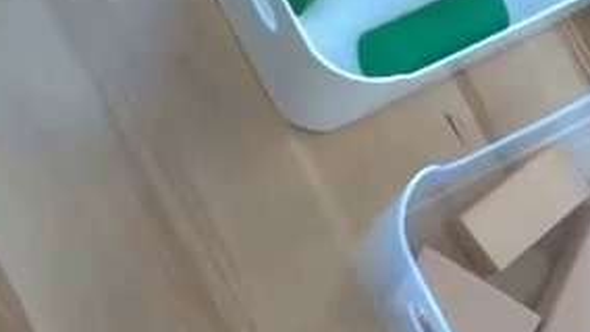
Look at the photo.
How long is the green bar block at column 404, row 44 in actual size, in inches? roughly 2.7 in
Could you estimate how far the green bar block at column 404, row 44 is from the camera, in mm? roughly 292 mm
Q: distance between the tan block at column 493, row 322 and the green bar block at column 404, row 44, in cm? roughly 12.7 cm
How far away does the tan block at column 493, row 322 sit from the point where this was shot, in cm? roughly 29.2 cm
